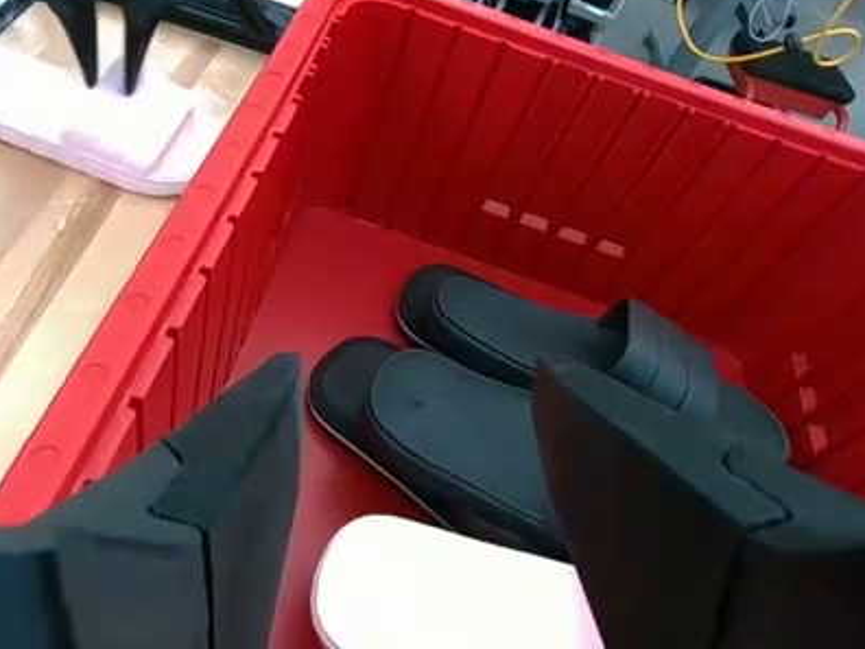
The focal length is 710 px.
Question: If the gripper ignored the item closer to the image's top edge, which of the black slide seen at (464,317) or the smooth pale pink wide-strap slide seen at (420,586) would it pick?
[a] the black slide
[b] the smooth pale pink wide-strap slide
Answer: [b]

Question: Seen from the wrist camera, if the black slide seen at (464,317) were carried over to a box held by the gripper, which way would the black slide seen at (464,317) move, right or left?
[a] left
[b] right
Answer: [a]

